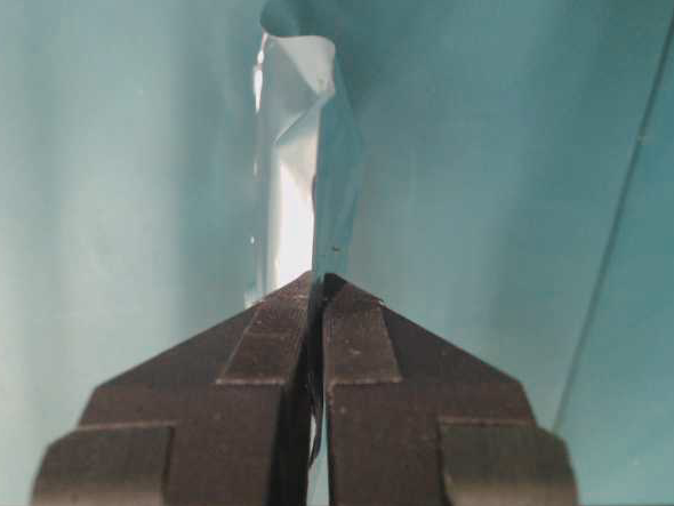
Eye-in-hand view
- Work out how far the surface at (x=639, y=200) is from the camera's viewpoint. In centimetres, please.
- 32.2 centimetres
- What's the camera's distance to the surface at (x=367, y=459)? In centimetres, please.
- 7.9 centimetres
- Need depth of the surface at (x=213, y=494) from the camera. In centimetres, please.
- 7.7 centimetres
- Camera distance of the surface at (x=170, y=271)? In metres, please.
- 0.312 metres
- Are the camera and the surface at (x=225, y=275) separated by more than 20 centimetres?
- yes
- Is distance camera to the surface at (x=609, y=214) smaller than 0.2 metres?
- no
